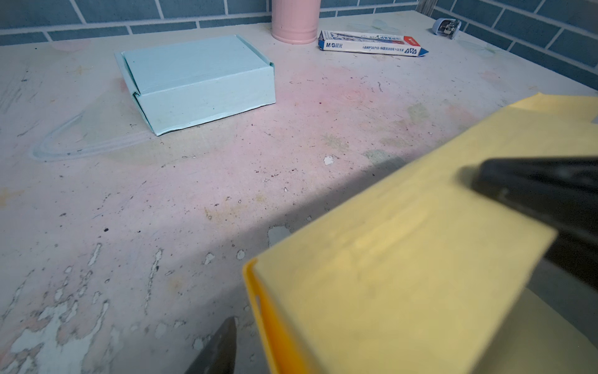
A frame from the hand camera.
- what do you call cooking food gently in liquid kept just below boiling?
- simmering
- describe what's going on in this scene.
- a dark gripper is at a yellow flap or panel in the foreground, over a worn, pale tabletop with chipped paint. further back there's a light blue box, a pink cylindrical object, a slim white-and-blue carton and a small dark item. blue tiles with pale grout lines run along the back.
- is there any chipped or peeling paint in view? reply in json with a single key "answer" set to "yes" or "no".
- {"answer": "yes"}
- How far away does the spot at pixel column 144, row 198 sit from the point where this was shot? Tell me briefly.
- 18.6 centimetres or so.
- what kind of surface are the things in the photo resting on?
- a worn, stained tabletop
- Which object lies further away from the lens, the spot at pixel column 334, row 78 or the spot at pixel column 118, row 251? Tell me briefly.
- The spot at pixel column 334, row 78 is further away.
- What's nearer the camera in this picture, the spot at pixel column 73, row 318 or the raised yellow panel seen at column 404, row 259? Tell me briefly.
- It's the raised yellow panel seen at column 404, row 259.
